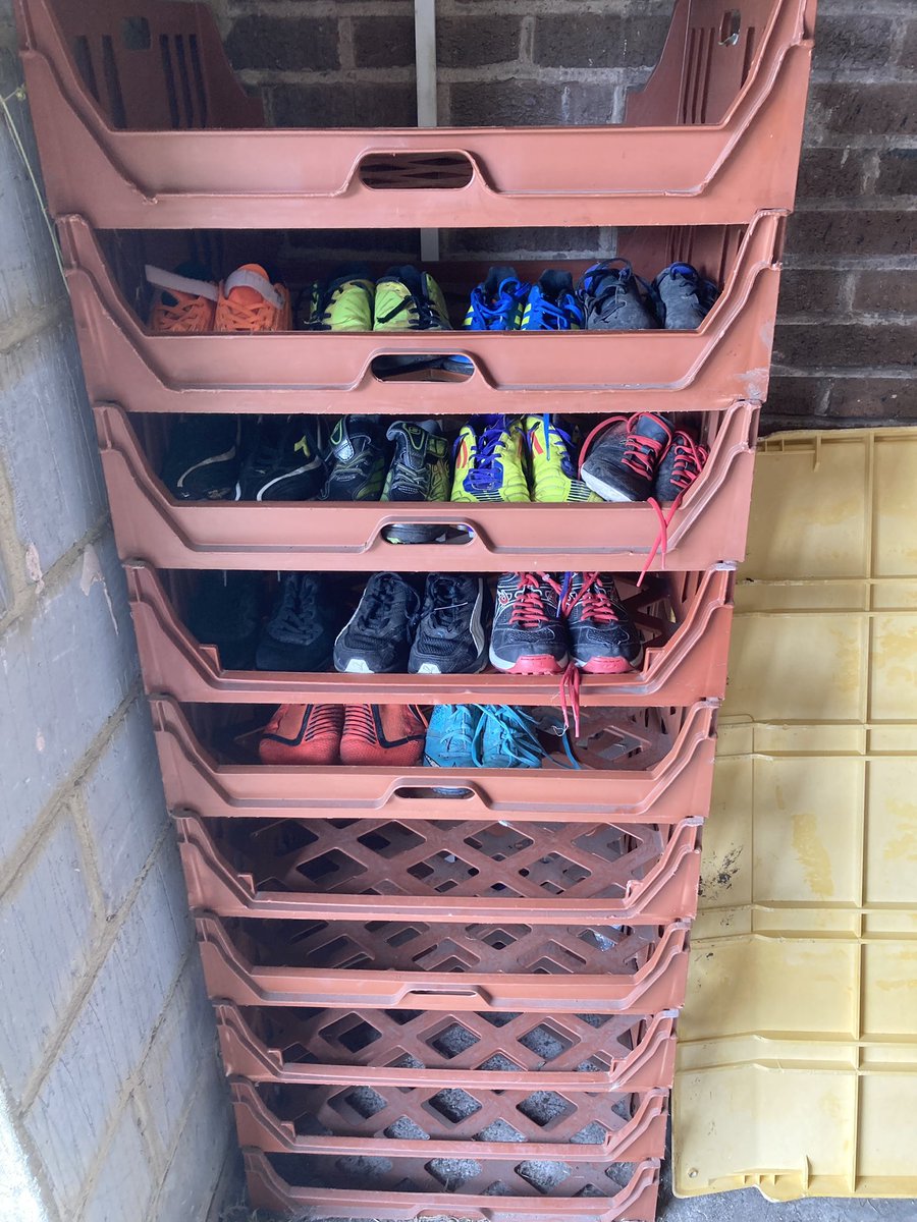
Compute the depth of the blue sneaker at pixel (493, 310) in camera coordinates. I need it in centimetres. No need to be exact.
roughly 175 cm
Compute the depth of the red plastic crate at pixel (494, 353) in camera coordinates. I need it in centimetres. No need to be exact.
roughly 150 cm
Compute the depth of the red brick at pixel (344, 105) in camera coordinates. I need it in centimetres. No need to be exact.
roughly 195 cm
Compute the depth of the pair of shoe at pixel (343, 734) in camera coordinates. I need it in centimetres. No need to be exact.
roughly 181 cm
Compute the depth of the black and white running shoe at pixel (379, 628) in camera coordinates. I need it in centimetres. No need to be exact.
roughly 174 cm
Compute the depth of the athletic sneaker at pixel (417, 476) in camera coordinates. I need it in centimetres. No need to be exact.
roughly 170 cm
